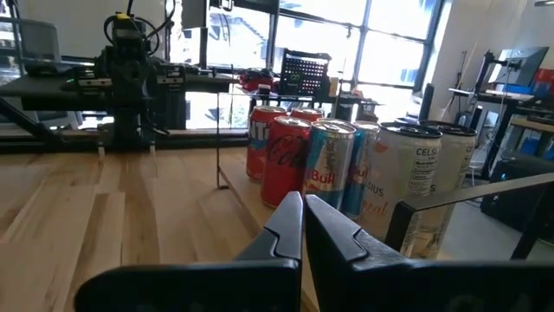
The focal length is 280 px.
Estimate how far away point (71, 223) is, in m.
0.393
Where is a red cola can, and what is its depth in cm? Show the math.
Position in the image: (264, 113)
Edges: (246, 170), (271, 106)
Size in pixels = sqrt((271 - 246)**2 + (170 - 106)**2) = 69 px
Actual size ~ 11.7 cm
Distance = focal length * actual size / size in pixels = 280 * 11.7 / 69 = 47.5 cm
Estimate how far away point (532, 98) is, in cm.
272.1
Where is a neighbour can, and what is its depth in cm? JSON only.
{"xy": [459, 135], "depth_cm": 27.1}
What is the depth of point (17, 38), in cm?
193.3
